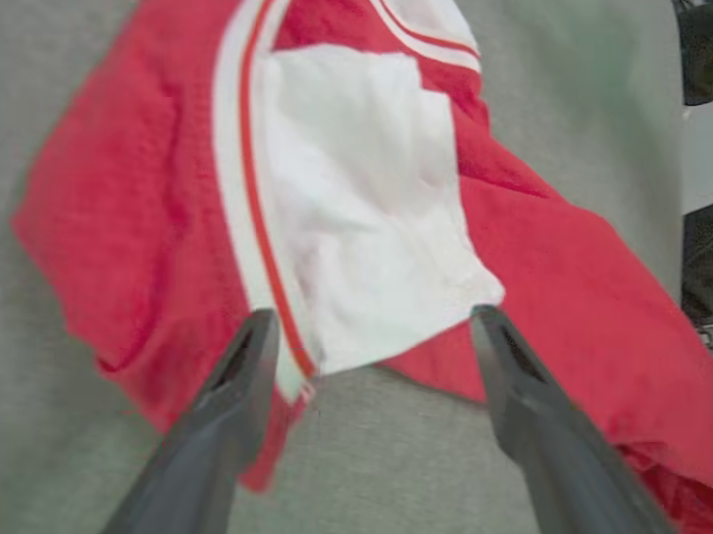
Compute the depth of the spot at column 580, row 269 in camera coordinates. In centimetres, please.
It's 23.3cm away.
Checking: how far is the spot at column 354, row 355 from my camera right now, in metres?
Approximately 0.177m.
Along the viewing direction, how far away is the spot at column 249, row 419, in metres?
Its depth is about 0.085m.
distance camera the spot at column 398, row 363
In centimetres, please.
It's about 19.1cm away.
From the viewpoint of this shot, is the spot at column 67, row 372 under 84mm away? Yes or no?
no
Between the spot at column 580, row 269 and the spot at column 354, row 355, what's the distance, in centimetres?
Somewhere around 12.7cm.
